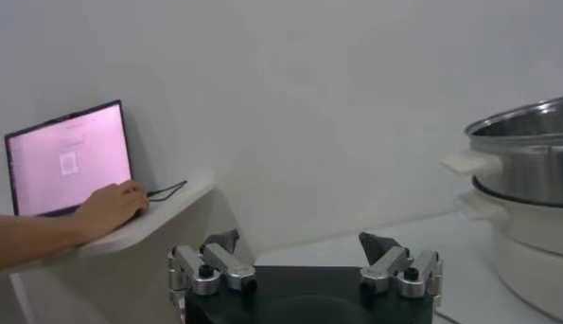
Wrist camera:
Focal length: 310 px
At what distance from the camera does point column 67, row 27 appear?
[A] 0.771m
[B] 0.376m
[C] 3.231m
[D] 1.578m
Answer: [A] 0.771m
What distance is point column 224, row 129 from the camera at?
[A] 0.211m
[B] 0.322m
[C] 0.490m
[D] 0.747m
Answer: [D] 0.747m
Could you estimate how far point column 113, row 107 is from the camera?
[A] 0.396m
[B] 0.749m
Answer: [B] 0.749m
Estimate how far from the lens point column 326, row 201 is.
[A] 0.454m
[B] 0.734m
Answer: [B] 0.734m
Check whether the distance from the camera to point column 433, row 148 is below 0.35m.
[A] No
[B] Yes
Answer: [A] No
